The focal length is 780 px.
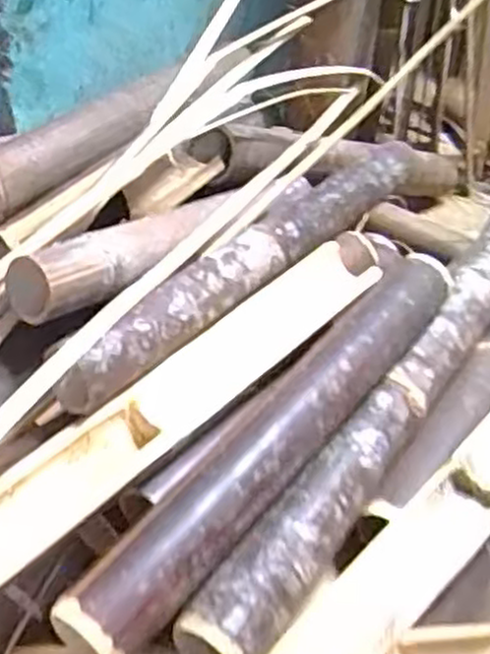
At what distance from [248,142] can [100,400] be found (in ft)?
1.255

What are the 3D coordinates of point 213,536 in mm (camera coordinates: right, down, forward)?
(-23, 145, 555)

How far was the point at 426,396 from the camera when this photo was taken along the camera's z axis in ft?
2.388

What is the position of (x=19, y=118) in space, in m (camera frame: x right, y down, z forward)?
(-0.244, -0.225, 0.819)

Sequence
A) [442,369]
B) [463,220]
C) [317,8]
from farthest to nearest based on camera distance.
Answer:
[463,220] > [317,8] > [442,369]

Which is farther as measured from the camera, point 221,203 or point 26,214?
point 221,203

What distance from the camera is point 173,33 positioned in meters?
0.931

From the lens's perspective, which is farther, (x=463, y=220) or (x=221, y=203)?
(x=463, y=220)

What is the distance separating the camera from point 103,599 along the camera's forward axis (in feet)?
1.682

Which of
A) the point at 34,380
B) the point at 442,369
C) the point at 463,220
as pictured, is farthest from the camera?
the point at 463,220

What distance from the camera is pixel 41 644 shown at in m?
0.653

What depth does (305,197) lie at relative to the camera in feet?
2.733

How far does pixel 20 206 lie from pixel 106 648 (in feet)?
1.236

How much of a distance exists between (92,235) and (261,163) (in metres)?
0.279

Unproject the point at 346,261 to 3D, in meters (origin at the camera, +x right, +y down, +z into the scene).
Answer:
(0.104, -0.069, 0.815)

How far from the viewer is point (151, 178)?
77.6cm

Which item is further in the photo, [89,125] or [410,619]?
[89,125]

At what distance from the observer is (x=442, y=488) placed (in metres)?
0.658

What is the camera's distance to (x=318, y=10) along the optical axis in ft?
3.057

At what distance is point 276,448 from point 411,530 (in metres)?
0.133

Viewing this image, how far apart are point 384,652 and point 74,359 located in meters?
0.311

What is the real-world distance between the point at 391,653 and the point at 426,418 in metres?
0.215

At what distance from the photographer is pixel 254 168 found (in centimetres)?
87.2
